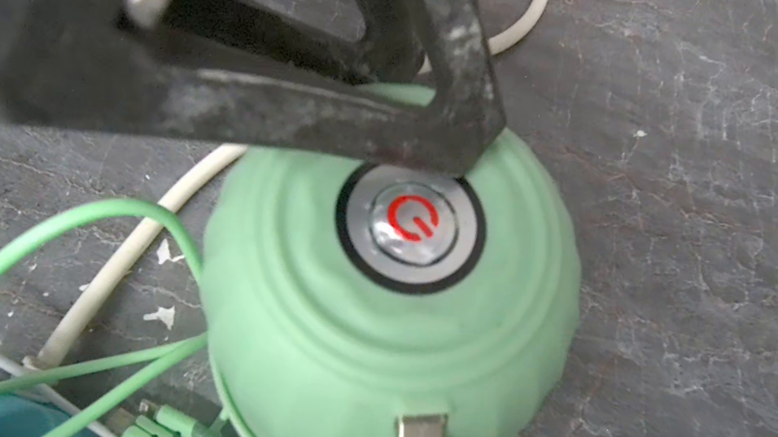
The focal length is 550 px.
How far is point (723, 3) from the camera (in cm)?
30.0
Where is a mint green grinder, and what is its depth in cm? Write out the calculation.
Location: (391, 287)
Endpoints: (209, 336), (578, 309)
Size in pixels = sqrt((578 - 209)**2 + (336 - 309)**2) = 370 px
Physical size ~ 6.9 cm
Distance from the camera = focal length * physical size / size in pixels = 550 * 6.9 / 370 = 10.3 cm
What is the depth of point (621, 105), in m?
0.266
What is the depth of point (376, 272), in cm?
9.6
